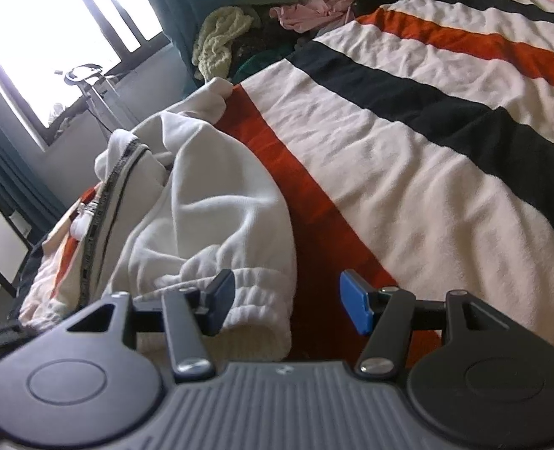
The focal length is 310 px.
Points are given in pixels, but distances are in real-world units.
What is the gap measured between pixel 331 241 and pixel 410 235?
62 mm

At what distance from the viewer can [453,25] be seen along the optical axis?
0.435 meters

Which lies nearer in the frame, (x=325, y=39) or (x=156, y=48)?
(x=325, y=39)

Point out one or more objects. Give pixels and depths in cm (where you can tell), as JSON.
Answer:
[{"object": "elastic cuff", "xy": [256, 303]}, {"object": "bright window", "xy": [50, 25]}, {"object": "metal stand", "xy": [92, 84]}, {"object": "yellow-green knit", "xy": [223, 38], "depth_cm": 121.6}]

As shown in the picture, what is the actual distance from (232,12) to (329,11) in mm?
500

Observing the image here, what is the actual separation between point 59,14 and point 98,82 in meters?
0.642

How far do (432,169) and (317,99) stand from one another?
0.941 feet

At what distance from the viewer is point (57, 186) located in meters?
1.608

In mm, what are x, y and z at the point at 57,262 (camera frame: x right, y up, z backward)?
(-458, -88, -536)

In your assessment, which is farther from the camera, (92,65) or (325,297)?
(92,65)

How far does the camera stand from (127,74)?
4.814ft

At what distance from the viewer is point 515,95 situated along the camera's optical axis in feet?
0.799

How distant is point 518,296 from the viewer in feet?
0.440

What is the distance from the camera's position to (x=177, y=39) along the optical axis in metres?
1.363

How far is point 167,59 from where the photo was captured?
4.890 ft

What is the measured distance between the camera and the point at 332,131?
1.219 ft

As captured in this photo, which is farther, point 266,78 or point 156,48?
point 156,48

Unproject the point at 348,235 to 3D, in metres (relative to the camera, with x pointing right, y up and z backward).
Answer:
(0.054, -0.008, -0.237)
